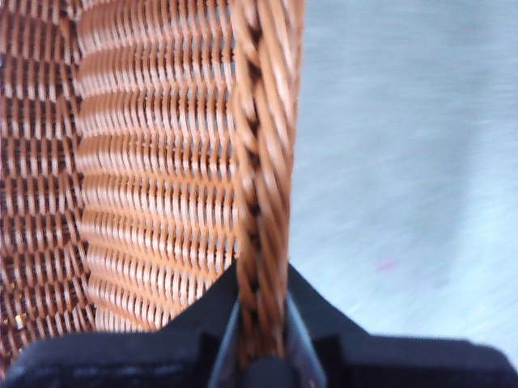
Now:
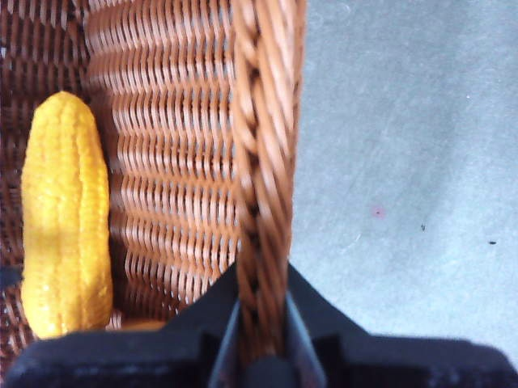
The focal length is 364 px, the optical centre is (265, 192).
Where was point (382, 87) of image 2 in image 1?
[374, 120]
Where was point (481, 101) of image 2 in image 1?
[501, 126]
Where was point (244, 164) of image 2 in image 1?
moved
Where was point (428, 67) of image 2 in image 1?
[429, 90]
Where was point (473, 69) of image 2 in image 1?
[487, 87]
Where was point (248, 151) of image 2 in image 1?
moved
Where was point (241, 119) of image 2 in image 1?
moved
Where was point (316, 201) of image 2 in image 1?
[311, 256]
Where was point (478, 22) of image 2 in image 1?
[489, 25]
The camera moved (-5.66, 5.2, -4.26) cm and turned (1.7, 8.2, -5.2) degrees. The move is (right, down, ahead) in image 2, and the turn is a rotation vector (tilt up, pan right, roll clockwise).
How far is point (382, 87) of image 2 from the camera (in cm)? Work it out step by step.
In image 1: (374, 120)
Lens distortion: small
Without the rotation = (374, 120) rotated by (-1.7, -8.2, 5.2) degrees = (324, 141)
Parallax in x = 324 - 382 = -58 px
Pixels from centre = 324 - 265 = 59 px
Depth = (focal length * move right - pixels from centre * move ahead) / parallax = (364 * (-5.66) - 59 * (-4.26)) / (-58) = (-2060.24 - (-251.34)) / (-58) = -1808.9 / (-58) = 31.2 cm
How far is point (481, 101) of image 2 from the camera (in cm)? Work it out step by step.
In image 1: (501, 126)
Lens distortion: small
Without the rotation = (501, 126) rotated by (-1.7, -8.2, 5.2) degrees = (436, 159)
Parallax in y = 159 - 101 = 58 px
Pixels from centre = 159 - 192 = -33 px
Depth = (focal length * move down - pixels from centre * move ahead) / parallax = (364 * 5.2 - (-33) * (-4.26)) / 58 = (1892.8 - 140.58) / 58 = 1752.22 / 58 = 30.2 cm
